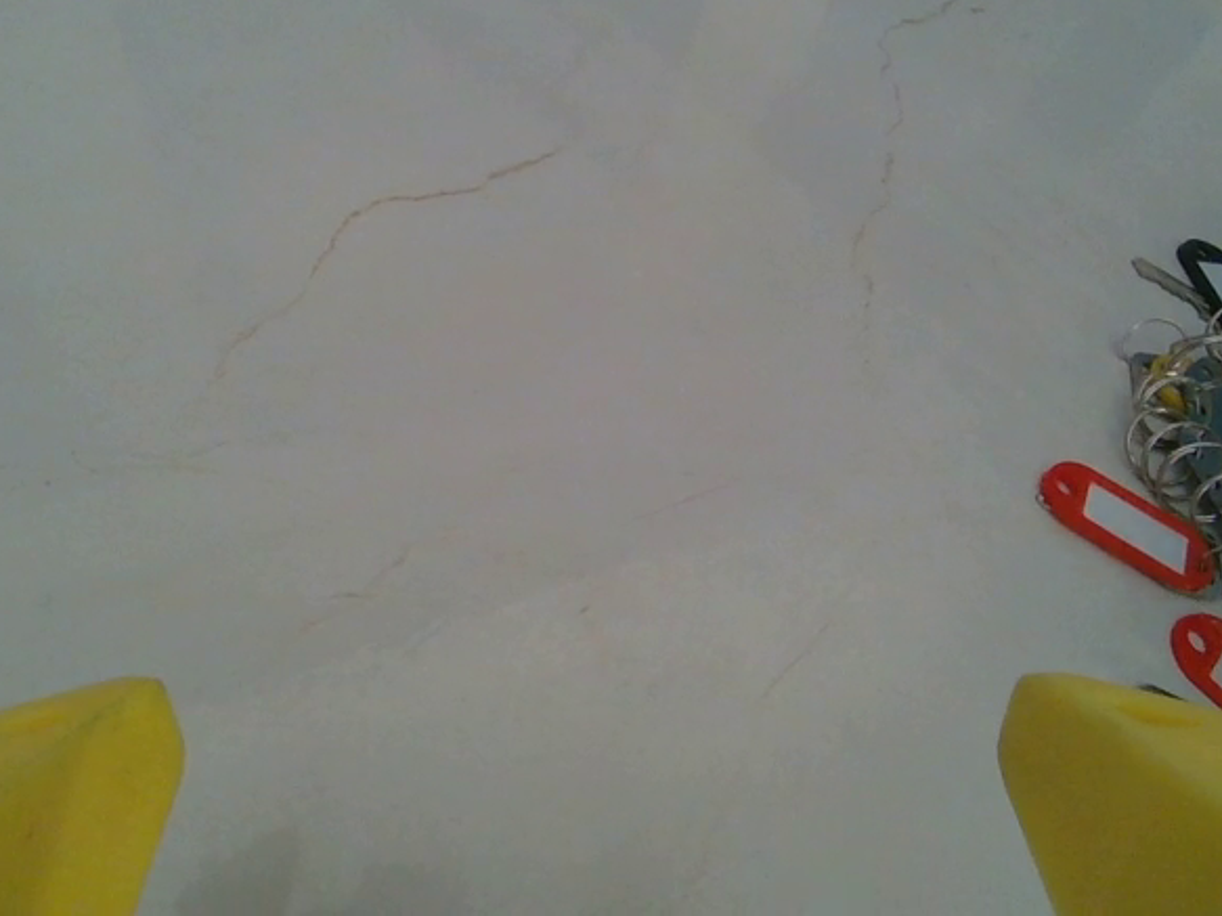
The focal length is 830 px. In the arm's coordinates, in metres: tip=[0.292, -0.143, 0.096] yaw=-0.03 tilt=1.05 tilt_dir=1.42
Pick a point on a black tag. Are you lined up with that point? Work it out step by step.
Black tag: pixel (1214, 277)
Going straight down, the gripper lands at: (502, 820)
Gap right in the picture ≈ 0.247 m
Gap up in the picture ≈ 0.179 m
Picture right, in the arm's axes = (cos(yaw), sin(yaw)) = (cos(-0.03), sin(-0.03)) = (1.000, -0.030)
Picture up, in the arm's axes = (-sin(yaw), cos(yaw)) = (0.030, 1.000)
Move = gap right · picture right + gap up · picture up = 0.247 · (1.000, -0.030) + 0.179 · (0.030, 1.000) = (0.252, 0.172) m
Target = tip + move = (0.292, -0.143) + (0.252, 0.172) = (0.544, 0.029) m
Length of the move = √(0.252² + 0.172²) = 0.305 m
Lined up (within 0.02 m)? 0.305 ≥ 0.02, so no
